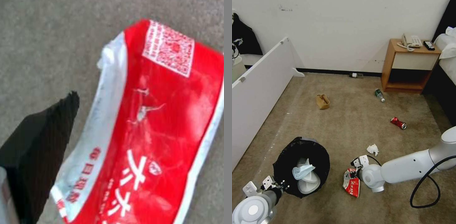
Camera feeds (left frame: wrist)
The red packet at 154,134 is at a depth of 154 mm.
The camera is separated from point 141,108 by 151 mm.
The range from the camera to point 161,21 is 174 mm.
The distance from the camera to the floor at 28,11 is 207 mm.
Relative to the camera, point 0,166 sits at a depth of 76 mm.
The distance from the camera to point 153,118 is 151 mm.
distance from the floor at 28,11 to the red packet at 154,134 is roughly 150 mm
